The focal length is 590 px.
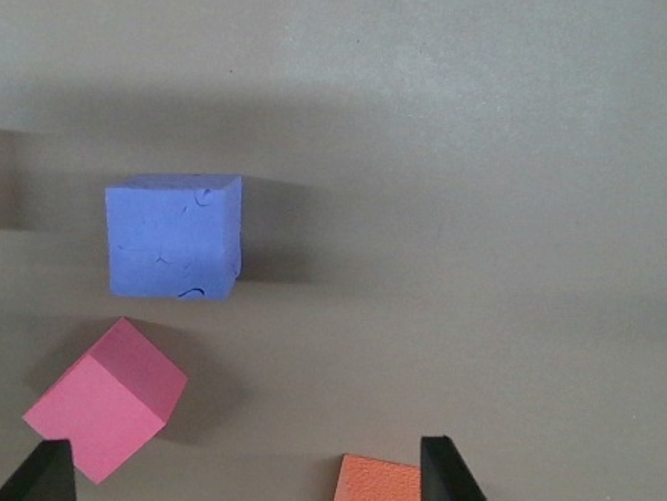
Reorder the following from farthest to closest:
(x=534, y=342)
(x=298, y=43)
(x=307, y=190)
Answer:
(x=534, y=342) > (x=307, y=190) > (x=298, y=43)

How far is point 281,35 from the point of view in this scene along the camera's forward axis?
33.2 cm

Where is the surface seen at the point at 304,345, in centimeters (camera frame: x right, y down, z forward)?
(-1.9, 6.1, 37.9)

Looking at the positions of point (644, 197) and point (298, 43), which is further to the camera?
point (644, 197)

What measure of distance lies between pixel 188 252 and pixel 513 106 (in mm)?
202

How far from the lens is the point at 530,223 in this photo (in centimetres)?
36.2

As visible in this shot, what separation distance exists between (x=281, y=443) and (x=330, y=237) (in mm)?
145

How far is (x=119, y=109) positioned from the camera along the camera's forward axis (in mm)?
339

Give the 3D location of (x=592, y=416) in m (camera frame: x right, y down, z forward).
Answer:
(0.166, 0.106, 0.395)

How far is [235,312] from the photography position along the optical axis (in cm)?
37.3

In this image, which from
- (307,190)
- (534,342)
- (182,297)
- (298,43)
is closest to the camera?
(182,297)

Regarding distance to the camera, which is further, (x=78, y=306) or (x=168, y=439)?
(x=168, y=439)

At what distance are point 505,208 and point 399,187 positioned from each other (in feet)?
0.213

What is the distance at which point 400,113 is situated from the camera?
1.130ft

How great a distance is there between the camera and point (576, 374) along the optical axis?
38.8 cm

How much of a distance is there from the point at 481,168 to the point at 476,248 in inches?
1.90

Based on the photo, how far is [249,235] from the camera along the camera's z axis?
360mm

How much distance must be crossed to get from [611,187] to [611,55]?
0.075m

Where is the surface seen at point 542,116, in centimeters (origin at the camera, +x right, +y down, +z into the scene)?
(12.0, -7.7, 34.7)

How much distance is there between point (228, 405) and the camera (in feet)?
1.276

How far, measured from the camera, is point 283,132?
0.345 meters

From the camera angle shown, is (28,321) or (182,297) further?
(28,321)

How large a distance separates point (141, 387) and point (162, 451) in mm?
86
